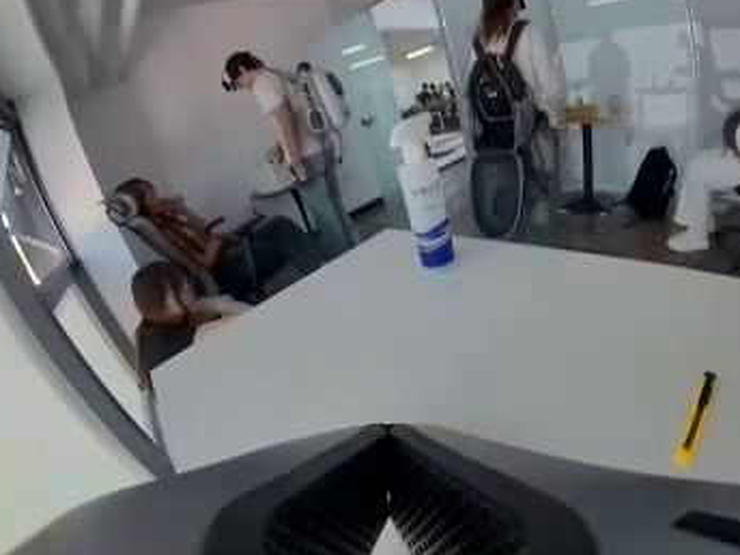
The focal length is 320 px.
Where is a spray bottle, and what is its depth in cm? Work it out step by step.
Pixel: (420, 177)
Opposite edges: (407, 118), (435, 268)
Span in the image = sqrt((435 - 407)^2 + (268 - 118)^2) = 153 px
True span ≈ 23.7 cm
Depth = focal length * true span / span in the image = 320 * 23.7 / 153 = 49.6 cm
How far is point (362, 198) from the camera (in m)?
3.605
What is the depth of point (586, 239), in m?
2.019
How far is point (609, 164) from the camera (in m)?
2.337
